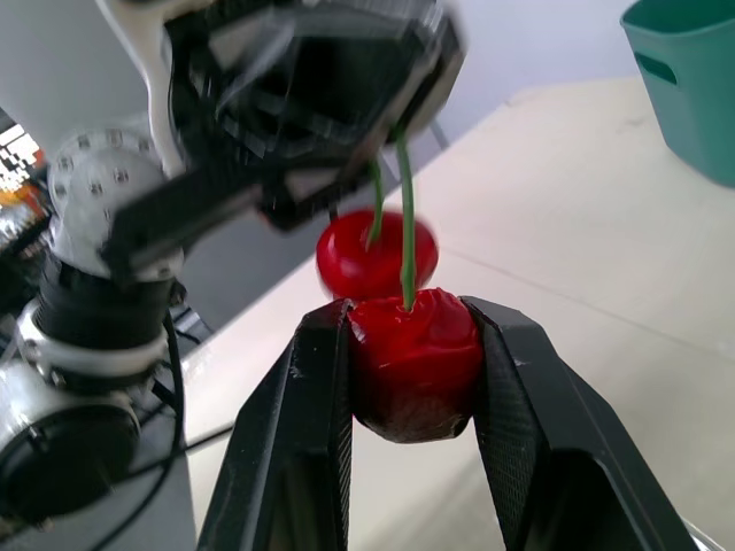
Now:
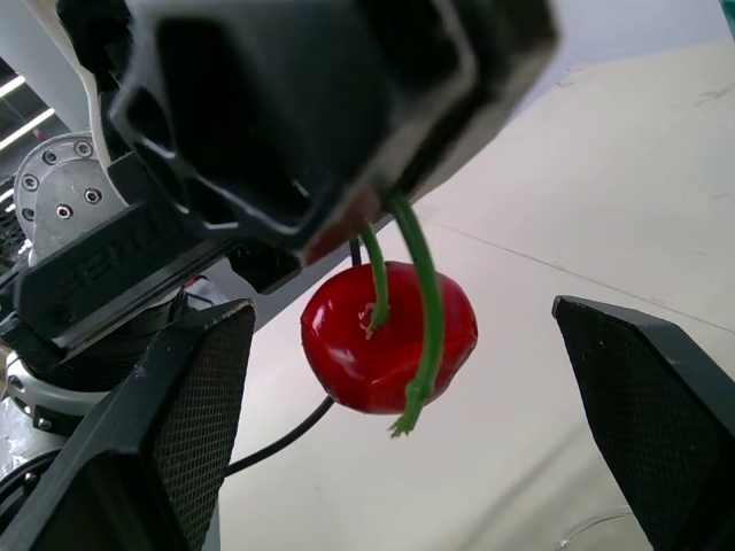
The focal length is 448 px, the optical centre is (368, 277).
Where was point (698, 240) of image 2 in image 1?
[617, 248]
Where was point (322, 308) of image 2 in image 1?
moved
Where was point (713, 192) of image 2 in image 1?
[630, 207]
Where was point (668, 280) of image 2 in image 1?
[593, 281]
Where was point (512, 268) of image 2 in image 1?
[463, 270]
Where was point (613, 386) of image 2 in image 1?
on the gripper
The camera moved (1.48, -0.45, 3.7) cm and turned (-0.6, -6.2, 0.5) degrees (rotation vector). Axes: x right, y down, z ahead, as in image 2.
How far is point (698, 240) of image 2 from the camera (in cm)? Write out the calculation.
Match in image 1: (617, 248)
Lens distortion: too large to triangulate
Estimated depth ≈ 33.9 cm
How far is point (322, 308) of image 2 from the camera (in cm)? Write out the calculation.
Match in image 1: it moved, so can't triangulate
Estimated depth ≈ 9.0 cm
